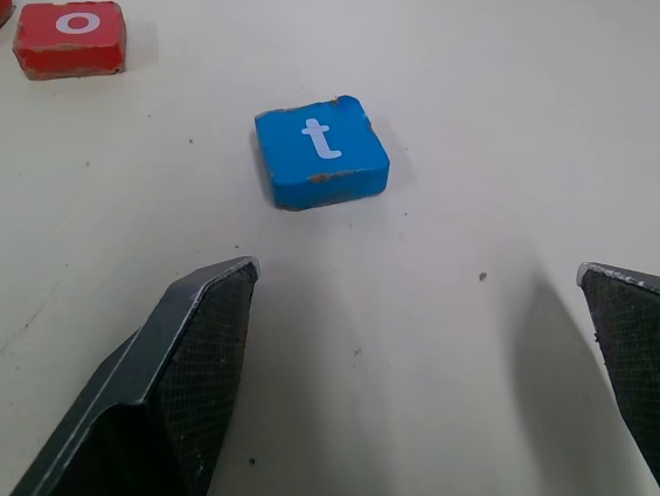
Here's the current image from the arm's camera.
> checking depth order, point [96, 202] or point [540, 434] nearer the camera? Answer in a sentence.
Checking point [96, 202] against point [540, 434], the one with less depth is point [540, 434].
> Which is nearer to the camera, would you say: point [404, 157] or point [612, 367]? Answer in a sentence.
Depth-wise, of point [404, 157] and point [612, 367], the nearer is point [612, 367].
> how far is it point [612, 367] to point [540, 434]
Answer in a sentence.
In the real scene, point [612, 367] and point [540, 434] are separated by 0.8 in, point to point.
